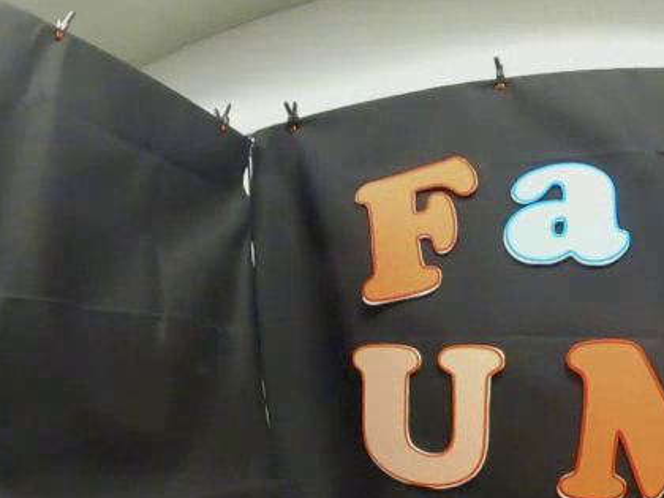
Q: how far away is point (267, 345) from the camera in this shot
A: 1.151 meters
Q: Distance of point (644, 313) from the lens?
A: 0.725 meters
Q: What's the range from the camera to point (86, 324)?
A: 0.774 meters
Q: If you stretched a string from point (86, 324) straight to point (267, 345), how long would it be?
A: 0.478 meters
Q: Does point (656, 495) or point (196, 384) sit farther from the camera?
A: point (196, 384)
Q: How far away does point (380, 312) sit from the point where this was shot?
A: 1.019 meters
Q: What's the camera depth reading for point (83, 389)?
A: 0.724 meters
